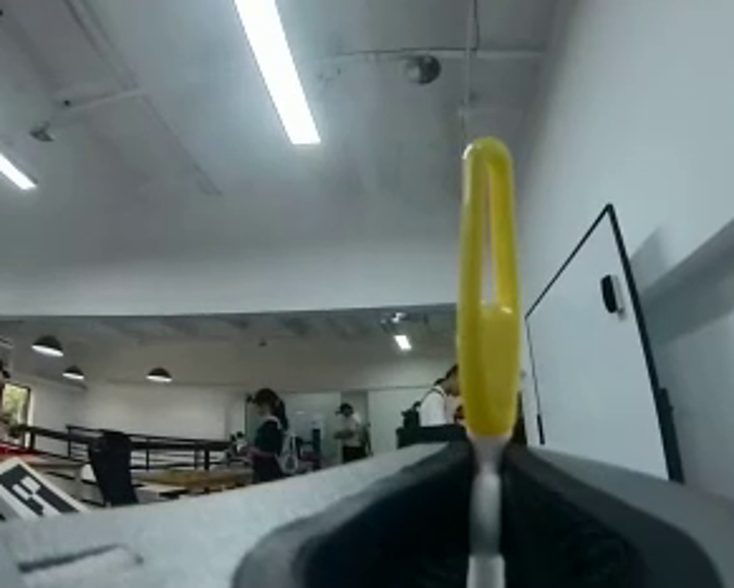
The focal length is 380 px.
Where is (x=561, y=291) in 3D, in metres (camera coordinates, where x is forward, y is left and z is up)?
(1.571, -0.871, 0.001)

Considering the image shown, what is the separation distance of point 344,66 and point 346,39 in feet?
0.675

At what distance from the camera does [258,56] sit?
6.240ft

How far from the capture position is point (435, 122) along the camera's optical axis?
9.240 feet

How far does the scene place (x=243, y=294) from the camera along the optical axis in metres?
3.724

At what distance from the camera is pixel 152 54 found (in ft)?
8.381

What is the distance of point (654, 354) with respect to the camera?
1.268 meters

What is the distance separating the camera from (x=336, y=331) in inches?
245.16

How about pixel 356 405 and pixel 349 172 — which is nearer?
pixel 349 172

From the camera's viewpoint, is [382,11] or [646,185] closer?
[646,185]

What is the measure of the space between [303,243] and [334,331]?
106.55 inches

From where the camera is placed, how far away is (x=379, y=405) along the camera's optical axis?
575.9cm

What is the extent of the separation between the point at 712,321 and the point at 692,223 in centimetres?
37.4

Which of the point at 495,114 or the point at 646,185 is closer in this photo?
the point at 646,185

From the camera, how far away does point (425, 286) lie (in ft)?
11.226

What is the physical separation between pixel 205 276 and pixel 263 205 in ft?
2.958

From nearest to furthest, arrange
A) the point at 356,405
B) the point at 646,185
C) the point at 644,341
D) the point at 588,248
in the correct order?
the point at 644,341 < the point at 646,185 < the point at 588,248 < the point at 356,405

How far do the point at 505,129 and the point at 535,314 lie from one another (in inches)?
60.16

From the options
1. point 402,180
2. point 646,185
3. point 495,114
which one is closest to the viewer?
point 646,185

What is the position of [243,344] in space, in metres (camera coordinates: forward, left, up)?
(6.485, 2.045, -0.829)

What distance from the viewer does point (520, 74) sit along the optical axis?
6.993ft

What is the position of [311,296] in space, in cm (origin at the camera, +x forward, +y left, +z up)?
(358.5, 50.7, -2.5)

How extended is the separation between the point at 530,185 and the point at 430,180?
49.09 inches
